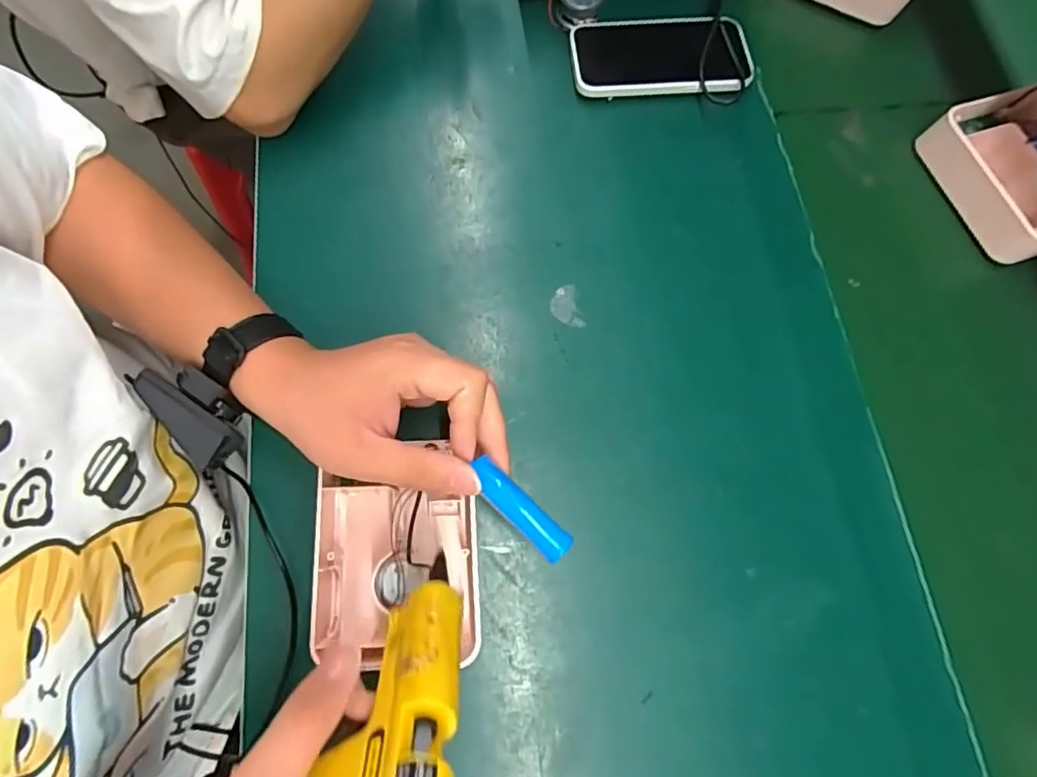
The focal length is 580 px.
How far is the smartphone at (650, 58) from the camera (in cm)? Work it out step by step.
Edge pixels: (571, 63), (751, 54)
Physical span across the line of sight ≈ 15.5 cm
Span in pixels = √((751 − 571)² + (63 − 54)²) = 180 px
Distance from the camera = focal length × physical span / span in pixels = 580 × 15.5 / 180 = 49.9 cm
